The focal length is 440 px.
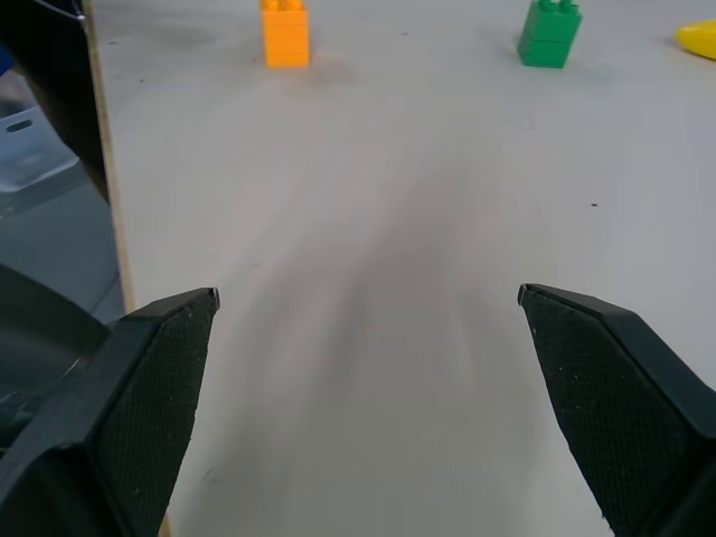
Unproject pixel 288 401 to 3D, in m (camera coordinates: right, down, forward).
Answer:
(-0.020, 0.045, 0.144)

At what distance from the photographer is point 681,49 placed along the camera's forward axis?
0.366 metres

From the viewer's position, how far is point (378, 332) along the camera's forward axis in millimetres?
164

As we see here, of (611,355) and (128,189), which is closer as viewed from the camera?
(611,355)

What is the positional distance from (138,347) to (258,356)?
0.089m

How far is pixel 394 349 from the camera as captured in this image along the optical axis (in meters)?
0.159

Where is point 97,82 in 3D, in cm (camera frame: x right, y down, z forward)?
(-17.0, -12.2, 29.5)

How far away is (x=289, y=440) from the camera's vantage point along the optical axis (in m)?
0.135

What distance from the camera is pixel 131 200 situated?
0.700 feet

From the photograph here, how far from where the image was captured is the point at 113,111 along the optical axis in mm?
270

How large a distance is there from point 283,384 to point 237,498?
0.123ft

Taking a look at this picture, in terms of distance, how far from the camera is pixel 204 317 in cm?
9.6

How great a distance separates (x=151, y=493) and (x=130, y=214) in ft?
0.554

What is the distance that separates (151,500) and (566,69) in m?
0.376

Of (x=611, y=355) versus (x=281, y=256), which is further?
(x=281, y=256)

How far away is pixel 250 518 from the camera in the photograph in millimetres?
117

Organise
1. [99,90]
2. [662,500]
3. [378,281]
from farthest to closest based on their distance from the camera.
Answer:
[99,90], [378,281], [662,500]

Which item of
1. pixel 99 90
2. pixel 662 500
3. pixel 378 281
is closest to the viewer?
pixel 662 500

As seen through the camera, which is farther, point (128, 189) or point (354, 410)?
point (128, 189)

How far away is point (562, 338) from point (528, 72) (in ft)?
0.985

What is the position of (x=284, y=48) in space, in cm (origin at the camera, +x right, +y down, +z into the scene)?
(-4.5, -14.9, 30.4)

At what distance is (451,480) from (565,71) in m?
0.320

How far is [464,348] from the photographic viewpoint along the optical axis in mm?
159
